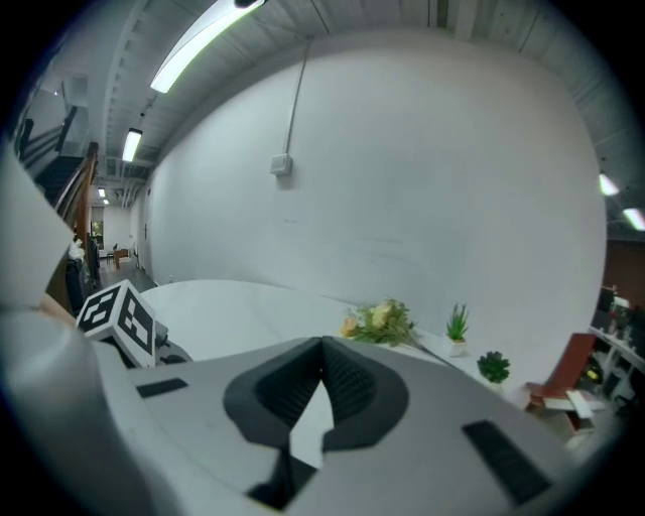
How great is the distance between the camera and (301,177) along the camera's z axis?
63.0cm

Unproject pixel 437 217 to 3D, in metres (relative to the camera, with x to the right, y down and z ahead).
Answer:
(0.403, -0.154, 0.454)

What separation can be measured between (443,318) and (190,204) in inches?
73.16

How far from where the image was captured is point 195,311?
398mm

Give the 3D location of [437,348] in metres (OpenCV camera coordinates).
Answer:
(0.303, 0.233, 0.315)

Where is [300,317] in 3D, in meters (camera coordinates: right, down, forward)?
(-0.074, 0.183, 0.466)

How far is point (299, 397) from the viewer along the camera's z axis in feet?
0.24

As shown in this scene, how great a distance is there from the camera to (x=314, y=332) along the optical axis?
0.40 meters

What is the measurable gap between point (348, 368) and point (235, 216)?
970 mm

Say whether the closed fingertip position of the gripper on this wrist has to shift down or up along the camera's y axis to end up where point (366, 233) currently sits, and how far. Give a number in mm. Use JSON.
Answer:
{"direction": "up", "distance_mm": 156}

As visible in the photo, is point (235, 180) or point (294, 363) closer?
point (294, 363)

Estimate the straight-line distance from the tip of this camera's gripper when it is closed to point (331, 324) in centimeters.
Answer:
36.8

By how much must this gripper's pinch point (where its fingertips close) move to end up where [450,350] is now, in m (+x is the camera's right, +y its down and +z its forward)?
(0.317, 0.166, 0.168)

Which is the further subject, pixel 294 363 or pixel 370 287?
pixel 370 287

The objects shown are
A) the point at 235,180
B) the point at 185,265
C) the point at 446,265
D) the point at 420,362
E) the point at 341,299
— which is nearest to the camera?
the point at 420,362

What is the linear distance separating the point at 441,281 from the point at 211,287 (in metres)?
0.96

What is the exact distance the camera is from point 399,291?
0.53 m

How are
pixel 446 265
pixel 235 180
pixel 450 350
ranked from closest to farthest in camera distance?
pixel 450 350
pixel 446 265
pixel 235 180

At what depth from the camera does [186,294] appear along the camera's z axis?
498 millimetres

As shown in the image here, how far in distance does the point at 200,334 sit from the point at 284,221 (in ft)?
1.80

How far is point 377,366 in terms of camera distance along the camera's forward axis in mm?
62

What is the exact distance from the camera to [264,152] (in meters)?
0.69

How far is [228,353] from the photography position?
0.27 meters

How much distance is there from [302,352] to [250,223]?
2.716 feet

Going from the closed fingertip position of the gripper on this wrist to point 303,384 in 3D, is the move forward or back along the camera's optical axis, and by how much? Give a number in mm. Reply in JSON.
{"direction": "back", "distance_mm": 29}

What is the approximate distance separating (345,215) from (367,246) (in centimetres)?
15.0

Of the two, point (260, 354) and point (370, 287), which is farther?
point (370, 287)
